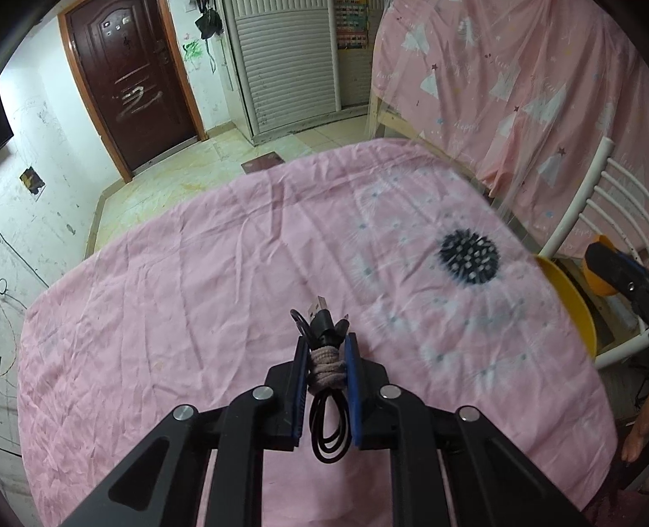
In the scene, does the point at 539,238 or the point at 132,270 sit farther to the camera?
the point at 539,238

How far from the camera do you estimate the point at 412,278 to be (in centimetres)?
16.3

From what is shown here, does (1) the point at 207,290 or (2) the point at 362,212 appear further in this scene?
(2) the point at 362,212

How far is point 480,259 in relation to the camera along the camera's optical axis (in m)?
0.169

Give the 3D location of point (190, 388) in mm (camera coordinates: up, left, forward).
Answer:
(-75, 82, 128)

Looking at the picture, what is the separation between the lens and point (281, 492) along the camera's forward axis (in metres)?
0.092

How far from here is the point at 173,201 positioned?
5.002ft

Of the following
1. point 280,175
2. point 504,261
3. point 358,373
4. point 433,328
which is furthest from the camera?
point 280,175

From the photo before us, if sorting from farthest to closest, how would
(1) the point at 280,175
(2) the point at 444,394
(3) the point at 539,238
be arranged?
(3) the point at 539,238, (1) the point at 280,175, (2) the point at 444,394

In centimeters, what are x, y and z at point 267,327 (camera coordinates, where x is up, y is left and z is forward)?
(-3.9, 3.5, 15.1)

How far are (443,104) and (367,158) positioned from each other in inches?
46.26

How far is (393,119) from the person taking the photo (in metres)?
1.370

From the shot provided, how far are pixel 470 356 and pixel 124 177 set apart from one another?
2704 millimetres

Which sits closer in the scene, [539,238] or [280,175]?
[280,175]

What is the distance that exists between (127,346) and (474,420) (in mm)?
214

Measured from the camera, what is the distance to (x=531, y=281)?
0.503 feet

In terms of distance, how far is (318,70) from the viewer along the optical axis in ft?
5.132

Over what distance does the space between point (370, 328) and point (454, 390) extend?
0.205ft

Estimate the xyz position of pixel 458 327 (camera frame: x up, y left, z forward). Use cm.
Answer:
(-3.8, -8.2, 14.0)

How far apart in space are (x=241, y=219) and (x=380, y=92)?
1.560 m

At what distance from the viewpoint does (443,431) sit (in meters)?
0.061

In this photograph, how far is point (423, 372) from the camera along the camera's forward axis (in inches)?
4.99

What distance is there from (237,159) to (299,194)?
5.845 feet
